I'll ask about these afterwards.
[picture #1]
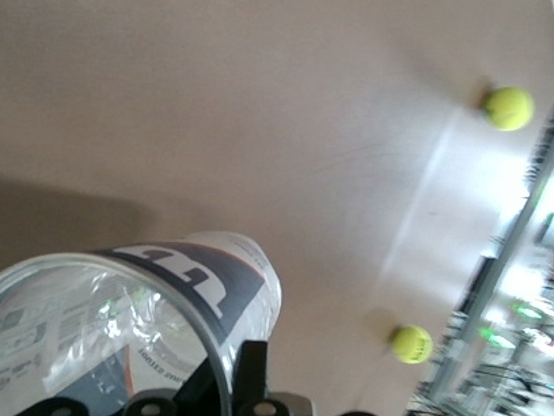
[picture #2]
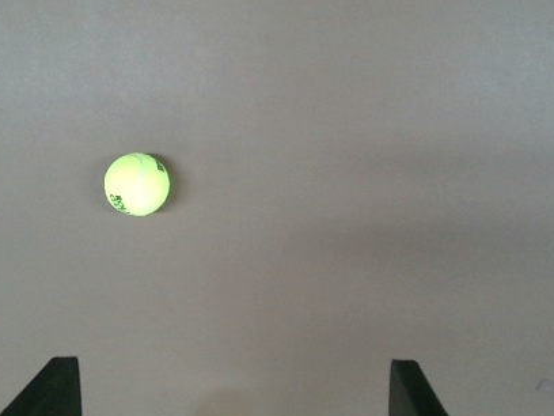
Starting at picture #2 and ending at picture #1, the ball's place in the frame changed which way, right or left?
right
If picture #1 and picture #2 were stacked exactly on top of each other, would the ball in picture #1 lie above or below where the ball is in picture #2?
below
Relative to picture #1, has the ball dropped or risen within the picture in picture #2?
risen
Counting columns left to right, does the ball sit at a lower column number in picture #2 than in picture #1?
yes
